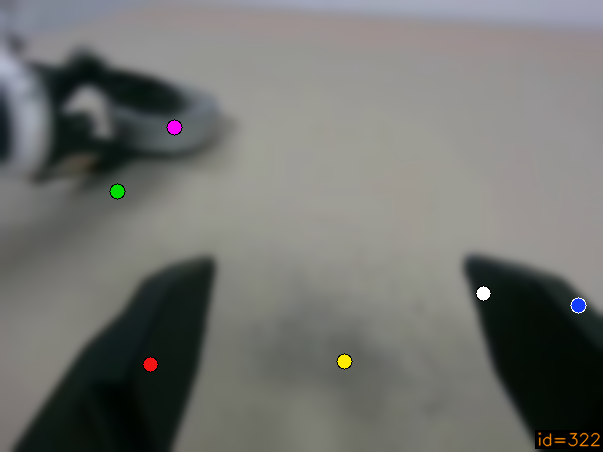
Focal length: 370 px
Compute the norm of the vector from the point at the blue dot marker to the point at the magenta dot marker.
10.3 inches

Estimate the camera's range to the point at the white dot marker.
3.7 inches

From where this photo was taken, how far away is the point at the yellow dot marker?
6.3 inches

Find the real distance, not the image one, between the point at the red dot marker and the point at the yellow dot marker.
4.4 inches

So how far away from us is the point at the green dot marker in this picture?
10.1 inches

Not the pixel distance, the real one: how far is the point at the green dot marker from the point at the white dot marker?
9.4 inches

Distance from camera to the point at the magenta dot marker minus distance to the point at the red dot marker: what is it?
8.1 inches

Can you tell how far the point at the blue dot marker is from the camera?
2.7 inches

